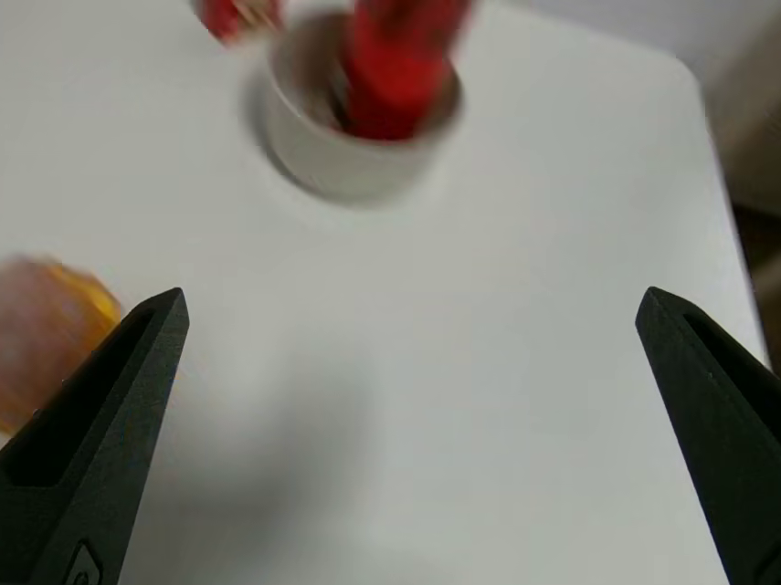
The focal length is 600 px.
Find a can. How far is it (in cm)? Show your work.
Position in the image: (399, 72)
Endpoints: (343, 70), (451, 70)
Apparent span = 451 - 343 = 108 px
Real span: about 6.1 cm
Depth = focal length * real span / apparent span = 600 * 6.1 / 108 = 33.9 cm
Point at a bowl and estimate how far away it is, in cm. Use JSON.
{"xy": [327, 156], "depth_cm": 33.0}
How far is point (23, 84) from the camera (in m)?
0.357
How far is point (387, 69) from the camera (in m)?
0.324
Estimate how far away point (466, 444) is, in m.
0.311
